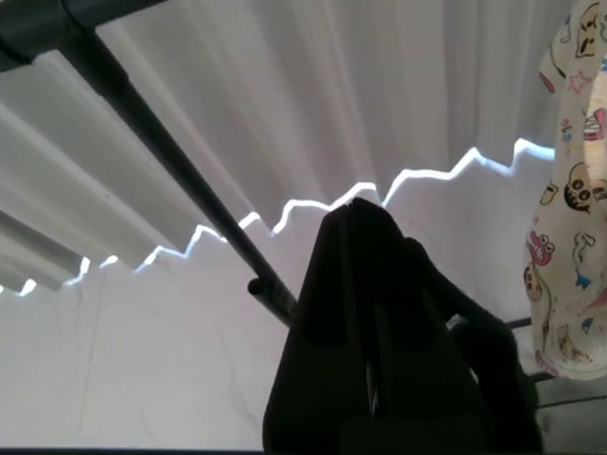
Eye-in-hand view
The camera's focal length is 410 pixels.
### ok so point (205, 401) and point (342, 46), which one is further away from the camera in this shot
Point (205, 401)

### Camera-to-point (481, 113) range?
Roughly 113.9 centimeters

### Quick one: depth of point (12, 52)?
Roughly 20.8 centimeters

